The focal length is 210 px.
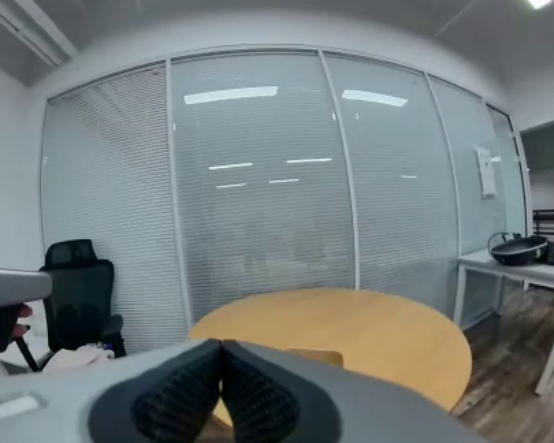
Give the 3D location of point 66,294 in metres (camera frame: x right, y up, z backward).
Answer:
(-1.203, -0.422, -0.761)

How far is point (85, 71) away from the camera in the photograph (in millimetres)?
986

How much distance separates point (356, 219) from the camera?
1371 millimetres

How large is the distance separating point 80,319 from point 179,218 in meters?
0.892

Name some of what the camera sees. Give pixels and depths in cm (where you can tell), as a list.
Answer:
- table (386, 332): 65.4 cm
- container (320, 358)

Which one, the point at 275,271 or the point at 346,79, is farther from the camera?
the point at 346,79

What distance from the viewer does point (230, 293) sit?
118.6 cm

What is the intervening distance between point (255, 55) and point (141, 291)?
1798 mm

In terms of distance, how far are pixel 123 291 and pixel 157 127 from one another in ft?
3.586

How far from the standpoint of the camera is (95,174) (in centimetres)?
100.6

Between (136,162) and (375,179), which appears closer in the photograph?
(136,162)

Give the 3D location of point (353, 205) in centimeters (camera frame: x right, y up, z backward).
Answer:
(49.9, 10.4, -136.7)

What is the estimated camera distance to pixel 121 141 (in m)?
1.053

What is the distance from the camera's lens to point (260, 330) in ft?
2.376

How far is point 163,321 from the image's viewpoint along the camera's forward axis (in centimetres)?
107.9

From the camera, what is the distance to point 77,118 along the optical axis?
974 millimetres

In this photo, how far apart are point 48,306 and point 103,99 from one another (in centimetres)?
146.4

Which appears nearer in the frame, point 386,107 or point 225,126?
point 225,126
